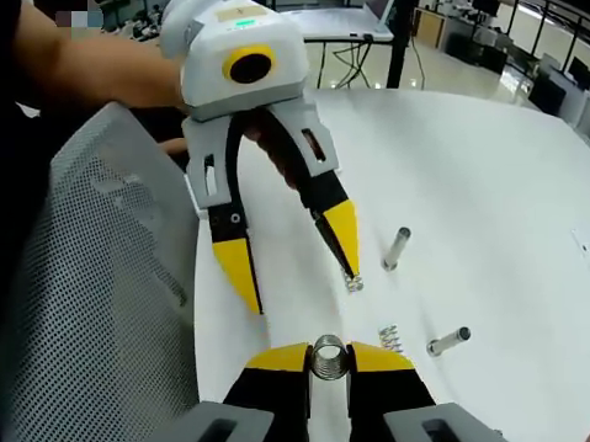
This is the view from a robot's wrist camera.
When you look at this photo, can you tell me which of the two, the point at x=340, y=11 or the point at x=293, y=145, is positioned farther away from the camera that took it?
the point at x=340, y=11
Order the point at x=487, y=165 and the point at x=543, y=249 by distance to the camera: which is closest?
the point at x=543, y=249
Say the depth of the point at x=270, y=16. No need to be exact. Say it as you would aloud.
ten centimetres
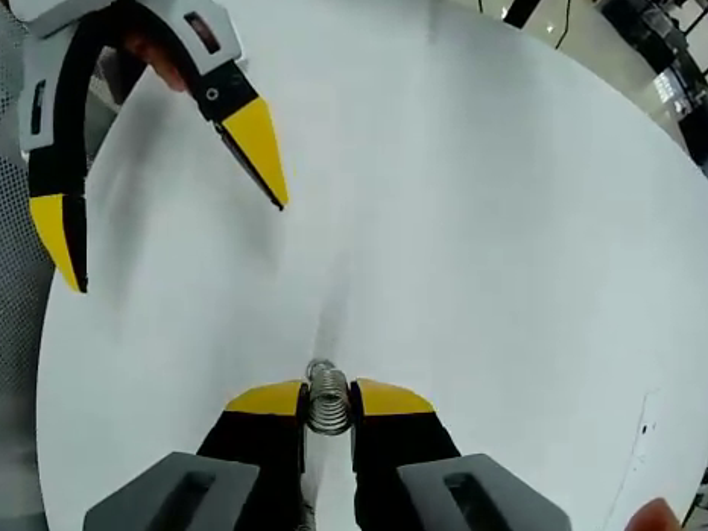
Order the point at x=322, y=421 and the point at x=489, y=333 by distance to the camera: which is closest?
the point at x=322, y=421
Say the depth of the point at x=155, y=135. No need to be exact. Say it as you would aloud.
nineteen centimetres
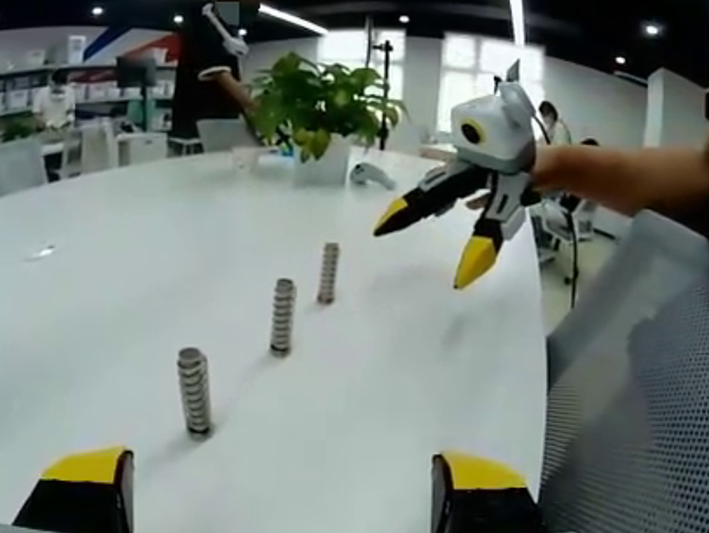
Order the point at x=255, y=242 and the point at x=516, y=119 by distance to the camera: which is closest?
the point at x=516, y=119
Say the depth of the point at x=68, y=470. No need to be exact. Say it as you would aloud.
seven centimetres
